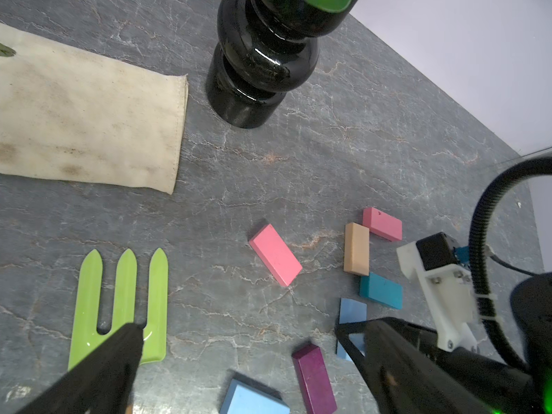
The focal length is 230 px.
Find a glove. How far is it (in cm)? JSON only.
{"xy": [57, 116], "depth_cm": 20.8}
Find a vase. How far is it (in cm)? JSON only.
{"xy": [258, 69], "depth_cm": 21.0}
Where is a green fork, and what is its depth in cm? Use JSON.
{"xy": [121, 304], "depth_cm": 19.9}
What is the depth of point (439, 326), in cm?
19.2
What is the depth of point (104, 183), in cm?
21.8
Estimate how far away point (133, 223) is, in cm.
22.0
